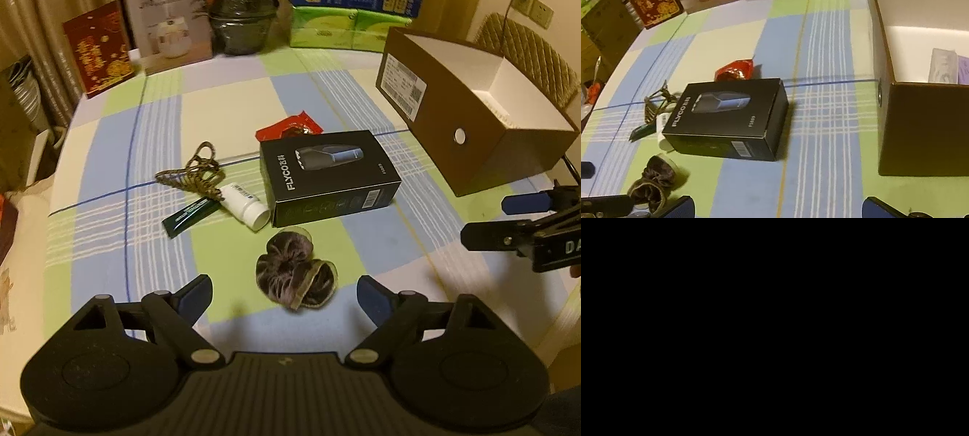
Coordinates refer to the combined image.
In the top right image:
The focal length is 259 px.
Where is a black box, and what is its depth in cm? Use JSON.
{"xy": [727, 119], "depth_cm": 25.2}
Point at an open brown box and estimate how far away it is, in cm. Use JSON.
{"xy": [964, 133], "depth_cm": 14.7}
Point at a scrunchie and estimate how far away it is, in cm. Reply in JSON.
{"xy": [654, 184], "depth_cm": 22.5}
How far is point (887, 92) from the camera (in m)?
0.15
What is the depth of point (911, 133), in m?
0.16
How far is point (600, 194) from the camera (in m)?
0.30
